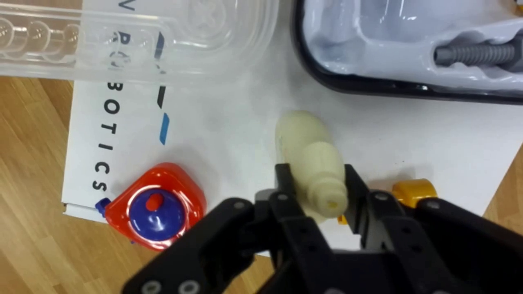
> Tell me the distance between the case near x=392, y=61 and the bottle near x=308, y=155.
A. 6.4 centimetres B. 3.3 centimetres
A. 6.4 centimetres
